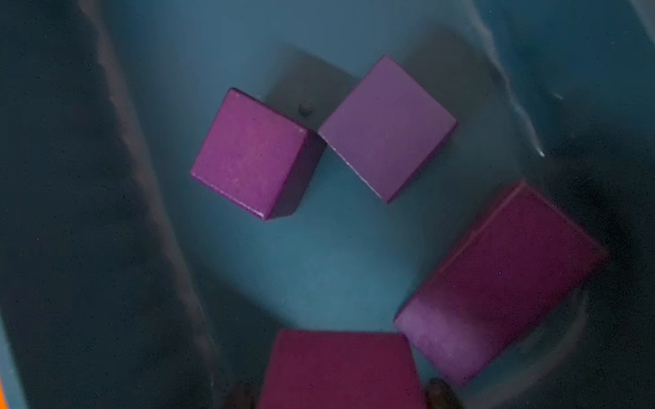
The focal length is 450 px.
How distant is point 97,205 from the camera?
0.150 meters

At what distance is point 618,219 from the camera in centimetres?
13.1

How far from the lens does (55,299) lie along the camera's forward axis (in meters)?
0.124

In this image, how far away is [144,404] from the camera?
0.138 m

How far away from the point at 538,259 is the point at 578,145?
0.121 feet

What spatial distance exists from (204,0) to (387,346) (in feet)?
0.460

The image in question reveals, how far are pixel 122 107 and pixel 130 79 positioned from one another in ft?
0.038

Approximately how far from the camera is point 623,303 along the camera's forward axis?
134 millimetres

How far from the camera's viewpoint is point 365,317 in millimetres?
160

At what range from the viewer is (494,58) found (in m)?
0.152

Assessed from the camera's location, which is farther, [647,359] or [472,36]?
[472,36]

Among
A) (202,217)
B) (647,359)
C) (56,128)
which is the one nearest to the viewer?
(647,359)

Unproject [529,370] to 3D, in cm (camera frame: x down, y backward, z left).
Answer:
(4.9, -15.1, -6.5)

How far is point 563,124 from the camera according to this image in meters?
0.139

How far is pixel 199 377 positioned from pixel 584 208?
138 millimetres

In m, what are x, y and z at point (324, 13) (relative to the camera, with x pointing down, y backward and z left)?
(-0.067, -0.163, 0.001)

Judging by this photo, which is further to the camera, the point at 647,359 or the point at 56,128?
the point at 56,128

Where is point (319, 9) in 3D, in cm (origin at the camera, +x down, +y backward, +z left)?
(-6.9, -16.3, 0.3)

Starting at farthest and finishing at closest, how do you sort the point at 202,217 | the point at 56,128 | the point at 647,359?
the point at 202,217 > the point at 56,128 > the point at 647,359

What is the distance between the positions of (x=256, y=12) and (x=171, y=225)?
0.082 metres

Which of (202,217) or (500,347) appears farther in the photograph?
(202,217)

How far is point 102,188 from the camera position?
0.155 metres

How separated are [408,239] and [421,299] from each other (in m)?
0.029
